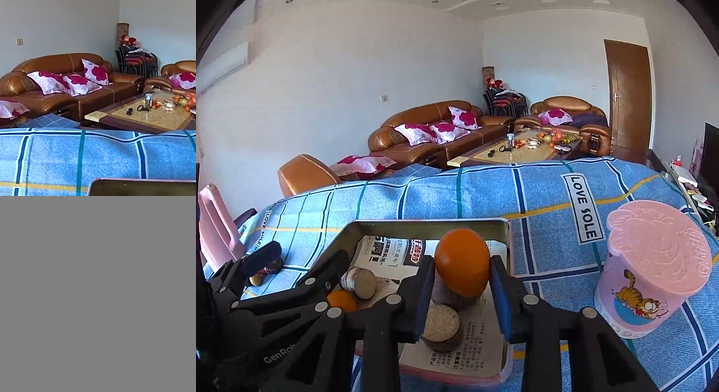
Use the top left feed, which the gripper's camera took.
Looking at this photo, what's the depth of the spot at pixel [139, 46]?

Roughly 432.0 cm.

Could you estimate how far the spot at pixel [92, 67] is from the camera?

Roughly 310.9 cm.

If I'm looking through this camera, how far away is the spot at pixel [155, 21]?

Roughly 405.4 cm.

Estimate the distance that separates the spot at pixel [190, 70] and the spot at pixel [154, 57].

Roughly 83.7 cm.

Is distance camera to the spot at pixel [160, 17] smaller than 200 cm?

No.

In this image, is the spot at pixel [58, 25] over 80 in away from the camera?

Yes.

